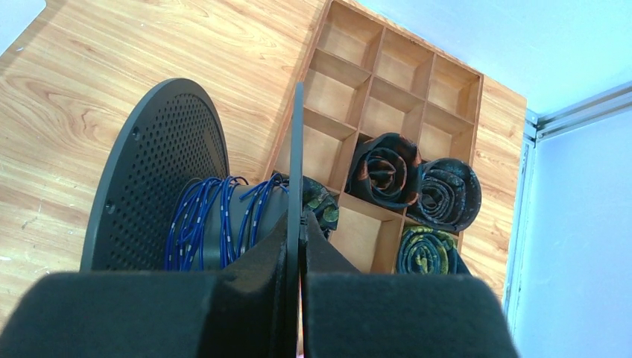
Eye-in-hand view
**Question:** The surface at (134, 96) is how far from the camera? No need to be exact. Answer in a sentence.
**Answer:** The image puts the surface at (134, 96) at a depth of 37 cm.

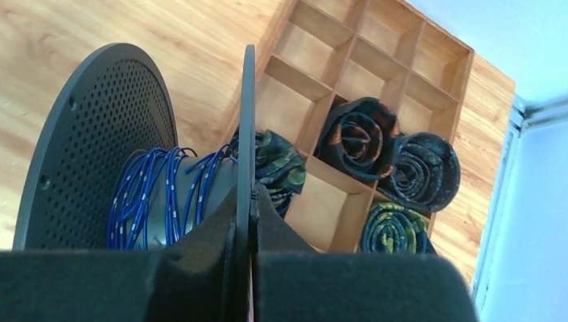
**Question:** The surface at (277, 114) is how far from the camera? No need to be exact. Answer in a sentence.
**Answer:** The image puts the surface at (277, 114) at a depth of 41 cm.

